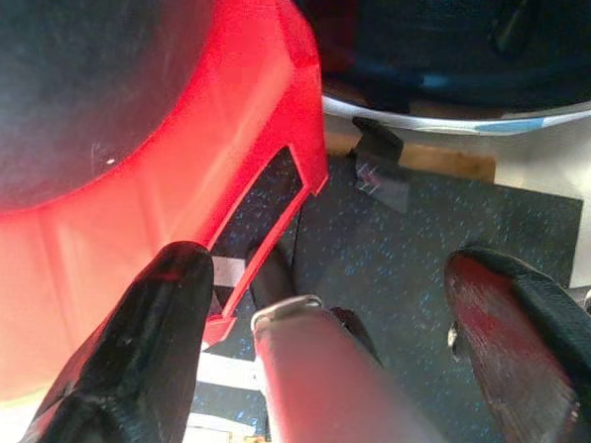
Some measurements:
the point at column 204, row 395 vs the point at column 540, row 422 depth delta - 61.1 cm
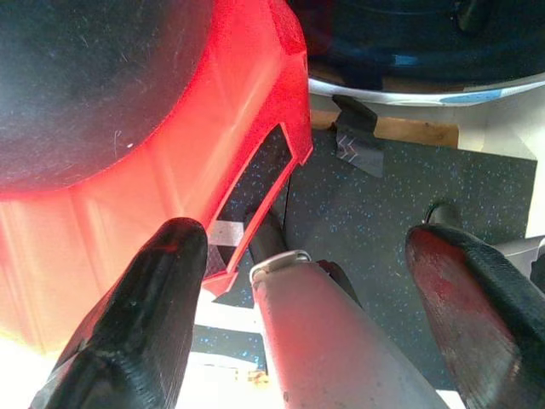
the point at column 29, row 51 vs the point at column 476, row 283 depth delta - 3.0 cm
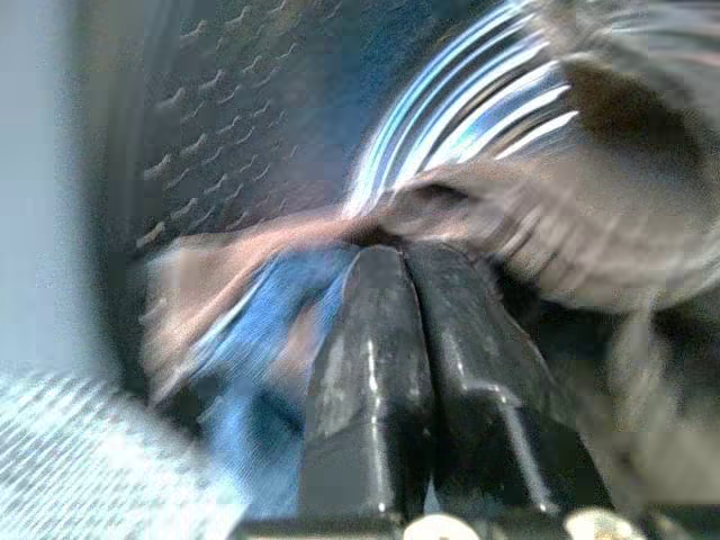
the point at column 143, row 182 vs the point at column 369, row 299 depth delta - 23.3 cm
